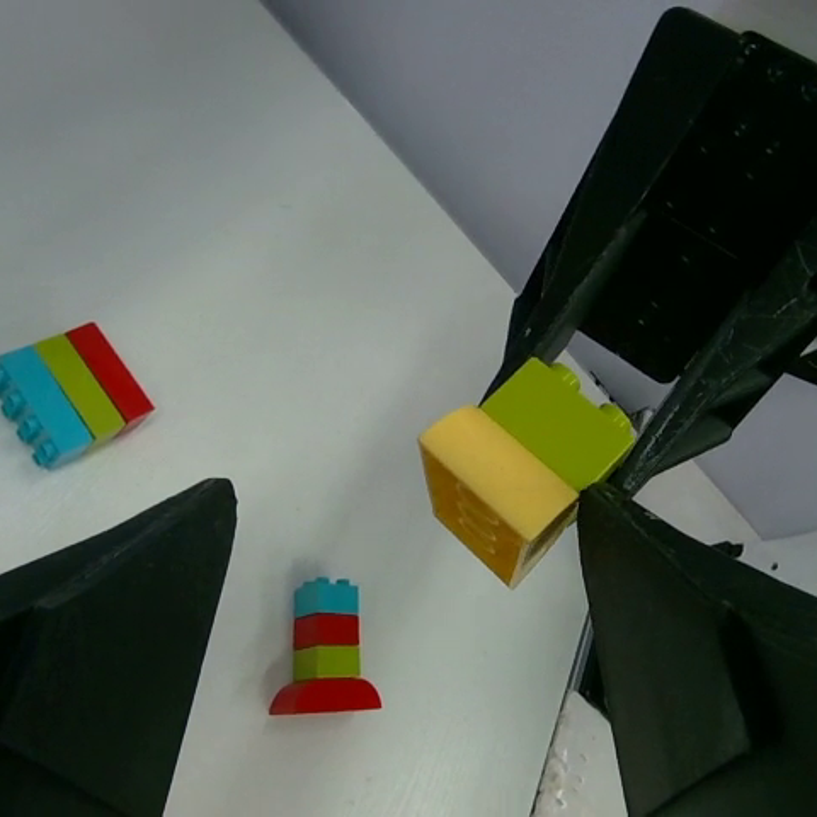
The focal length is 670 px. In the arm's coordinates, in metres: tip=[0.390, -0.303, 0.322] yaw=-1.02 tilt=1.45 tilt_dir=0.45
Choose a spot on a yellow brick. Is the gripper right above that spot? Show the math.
Yellow brick: pixel (506, 506)
Where the gripper would land: (66, 671)
Offset right in the picture ≈ 0.014 m
Offset up in the picture ≈ -0.005 m, ignoring height (the point only appears above the landing spot because of the viewpoint)
Picture right, in the arm's axes = (cos(yaw), sin(yaw)) = (cos(-1.02), sin(-1.02)) = (0.523, -0.852)
Picture up, in the arm's axes = (-sin(yaw), cos(yaw)) = (0.852, 0.523)
Move = offset right * picture right + offset up * picture up = 0.014 * (0.523, -0.852) + (-0.005) * (0.852, 0.523) = (0.003, -0.015) m
Goal = tip + move = (0.390, -0.303) + (0.003, -0.015) = (0.393, -0.318) m
Distance to move = sqrt(0.003^2 + (-0.015)^2) = 0.015 m
Lined up (within 0.02 m)? 0.015 < 0.02, so yes
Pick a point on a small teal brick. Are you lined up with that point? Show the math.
Small teal brick: pixel (317, 596)
Where the gripper would land: (66, 671)
Offset right in the picture ≈ 0.129 m
Offset up in the picture ≈ 0.057 m
Picture right, in the arm's axes = (cos(yaw), sin(yaw)) = (cos(-1.02), sin(-1.02)) = (0.523, -0.852)
Picture up, in the arm's axes = (-sin(yaw), cos(yaw)) = (0.852, 0.523)
Move = offset right * picture right + offset up * picture up = 0.129 * (0.523, -0.852) + 0.057 * (0.852, 0.523) = (0.116, -0.080) m
Goal = tip + move = (0.390, -0.303) + (0.116, -0.080) = (0.506, -0.383) m
Distance to move = sqrt(0.116^2 + (-0.080)^2) = 0.141 m
Lined up (within 0.02 m)? 0.141 >= 0.02, so no
